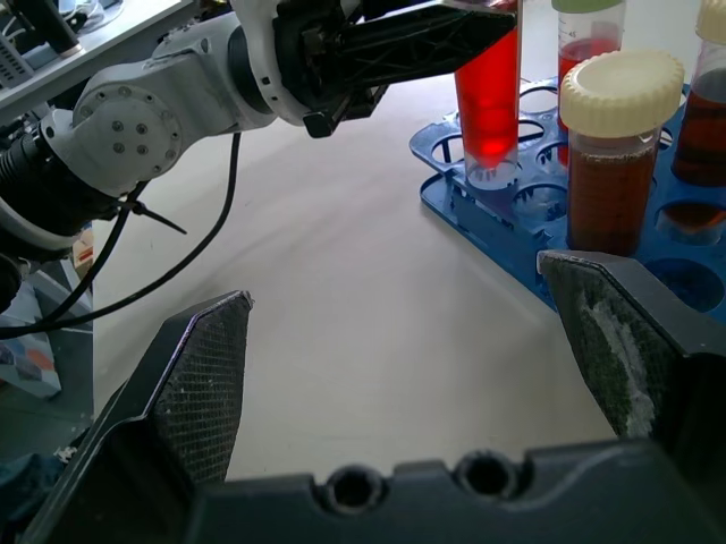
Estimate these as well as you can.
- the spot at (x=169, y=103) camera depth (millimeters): 221
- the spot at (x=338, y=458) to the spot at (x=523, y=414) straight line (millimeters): 85
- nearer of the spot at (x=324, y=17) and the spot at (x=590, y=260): spot at (x=590, y=260)
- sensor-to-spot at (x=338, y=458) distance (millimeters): 202
